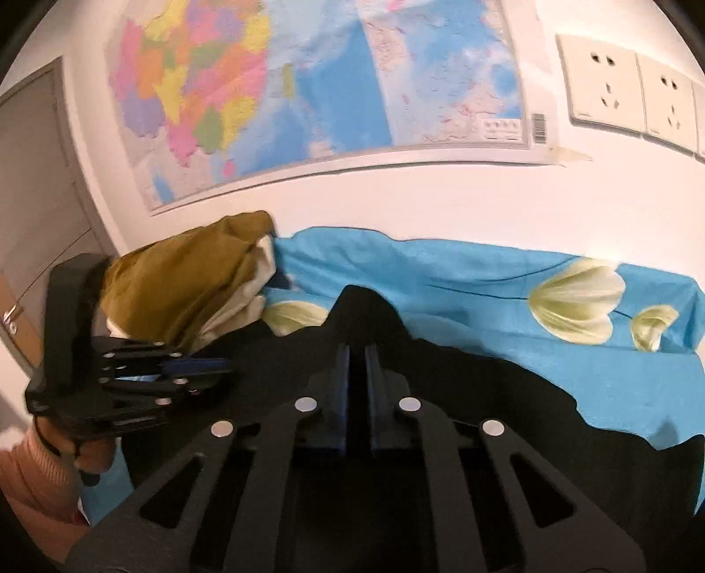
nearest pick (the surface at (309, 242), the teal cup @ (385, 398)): Not found
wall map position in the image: (309, 88)
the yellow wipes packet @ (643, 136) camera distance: Not in frame
